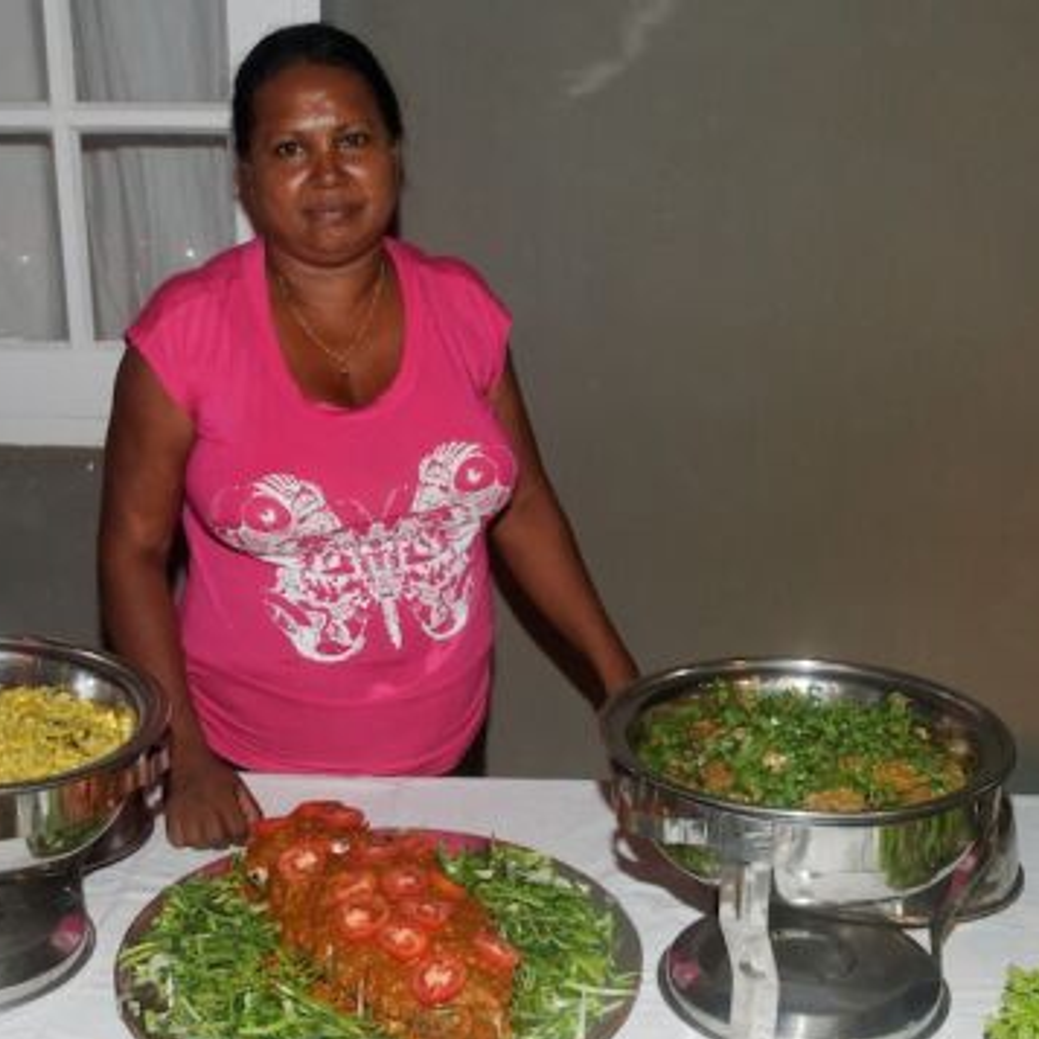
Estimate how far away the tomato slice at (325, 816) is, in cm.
201.2
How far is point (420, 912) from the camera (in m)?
1.75
